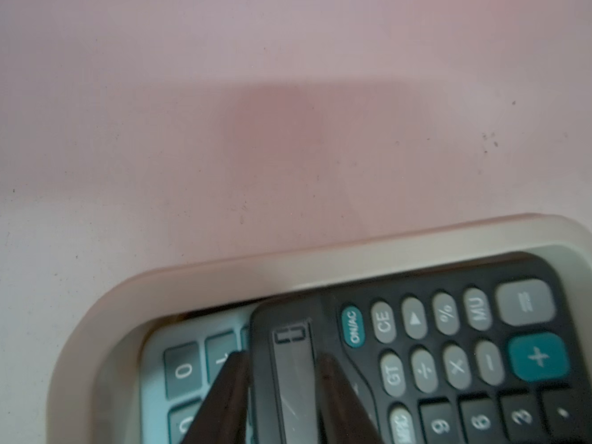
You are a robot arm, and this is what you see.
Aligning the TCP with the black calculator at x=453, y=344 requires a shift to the right.
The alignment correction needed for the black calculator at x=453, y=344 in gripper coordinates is 3 inches right and 1 inch down.
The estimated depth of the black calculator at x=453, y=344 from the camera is 5 inches.
